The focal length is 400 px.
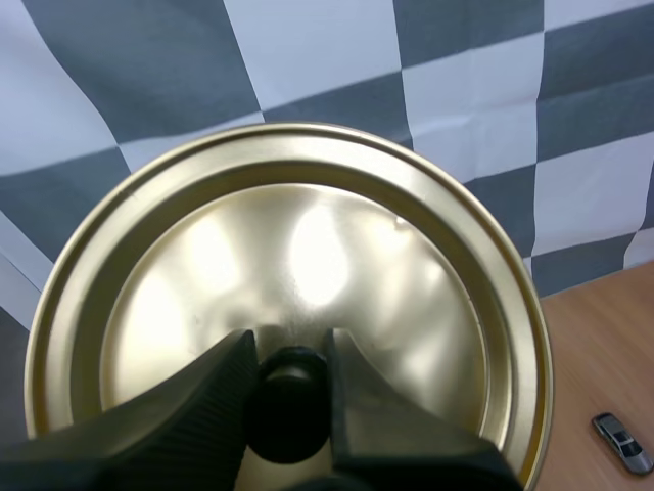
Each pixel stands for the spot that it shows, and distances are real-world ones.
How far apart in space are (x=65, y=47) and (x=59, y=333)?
13.25 inches

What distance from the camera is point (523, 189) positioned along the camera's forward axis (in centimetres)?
52.3

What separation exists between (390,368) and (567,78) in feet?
1.481

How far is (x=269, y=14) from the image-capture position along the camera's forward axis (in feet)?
1.220

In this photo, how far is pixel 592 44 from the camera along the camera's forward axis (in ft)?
1.402

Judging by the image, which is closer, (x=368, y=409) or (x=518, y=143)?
(x=368, y=409)

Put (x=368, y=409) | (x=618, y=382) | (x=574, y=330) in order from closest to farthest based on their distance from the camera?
(x=368, y=409)
(x=618, y=382)
(x=574, y=330)

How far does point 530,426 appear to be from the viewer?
13.7cm

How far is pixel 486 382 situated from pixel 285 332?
0.077 m

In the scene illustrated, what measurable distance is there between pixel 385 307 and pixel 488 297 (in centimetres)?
3.8

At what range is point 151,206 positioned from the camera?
0.473 feet

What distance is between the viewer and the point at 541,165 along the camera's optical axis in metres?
0.505

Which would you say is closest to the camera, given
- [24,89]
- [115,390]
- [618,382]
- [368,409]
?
[368,409]

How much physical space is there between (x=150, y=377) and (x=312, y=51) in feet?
1.148

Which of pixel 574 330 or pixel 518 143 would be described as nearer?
pixel 518 143

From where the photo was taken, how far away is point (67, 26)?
34.9 cm

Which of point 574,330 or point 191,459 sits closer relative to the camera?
point 191,459

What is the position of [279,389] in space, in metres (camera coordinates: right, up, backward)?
(-0.015, -0.039, -0.107)

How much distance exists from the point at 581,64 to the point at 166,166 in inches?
18.87

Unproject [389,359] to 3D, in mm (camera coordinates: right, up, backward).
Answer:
(20, -42, -146)

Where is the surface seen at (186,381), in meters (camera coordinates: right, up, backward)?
(-0.032, -0.030, -0.086)

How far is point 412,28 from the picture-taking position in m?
0.397

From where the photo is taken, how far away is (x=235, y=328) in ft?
0.480
